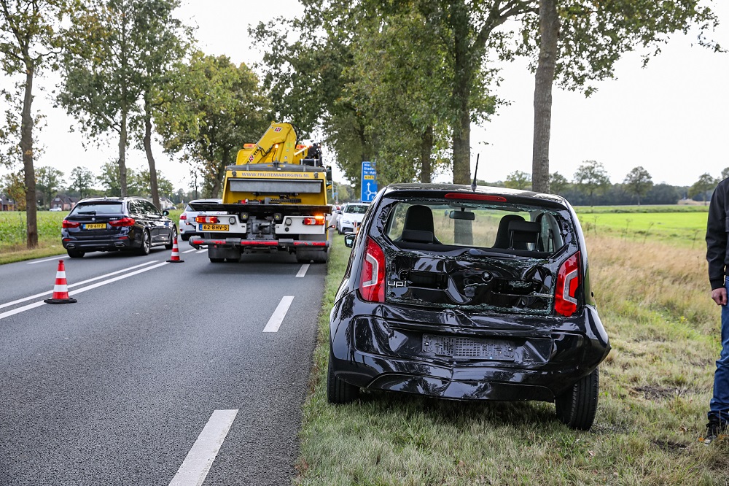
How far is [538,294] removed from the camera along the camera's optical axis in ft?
12.4

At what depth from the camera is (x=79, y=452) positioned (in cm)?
344

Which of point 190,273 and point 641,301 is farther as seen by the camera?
point 190,273

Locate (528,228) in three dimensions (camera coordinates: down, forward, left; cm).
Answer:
(-11, 432, -116)

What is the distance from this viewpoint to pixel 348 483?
9.80 ft

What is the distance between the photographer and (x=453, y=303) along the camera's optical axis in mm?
3805

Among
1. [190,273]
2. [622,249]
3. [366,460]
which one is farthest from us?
[622,249]

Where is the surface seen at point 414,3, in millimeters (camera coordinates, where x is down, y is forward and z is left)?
(-5672, 14469, -1183)

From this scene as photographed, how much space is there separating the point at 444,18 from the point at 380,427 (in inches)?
466

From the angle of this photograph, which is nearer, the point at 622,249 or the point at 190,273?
the point at 190,273

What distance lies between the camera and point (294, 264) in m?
14.8

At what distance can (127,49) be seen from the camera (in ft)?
96.7

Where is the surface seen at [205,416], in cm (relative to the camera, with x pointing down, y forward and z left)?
(115, 407, 106)

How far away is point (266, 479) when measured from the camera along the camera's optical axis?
10.2ft

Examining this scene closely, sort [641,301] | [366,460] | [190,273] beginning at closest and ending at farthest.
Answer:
[366,460]
[641,301]
[190,273]

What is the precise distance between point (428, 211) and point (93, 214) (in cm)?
1378

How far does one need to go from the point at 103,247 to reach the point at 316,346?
1213 centimetres

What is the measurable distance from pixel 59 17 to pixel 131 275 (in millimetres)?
12419

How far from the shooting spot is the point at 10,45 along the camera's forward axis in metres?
19.8

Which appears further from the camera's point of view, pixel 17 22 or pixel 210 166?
pixel 210 166

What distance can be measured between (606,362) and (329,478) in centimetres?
357

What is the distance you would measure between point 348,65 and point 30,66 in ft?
52.5

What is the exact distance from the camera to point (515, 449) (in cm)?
344
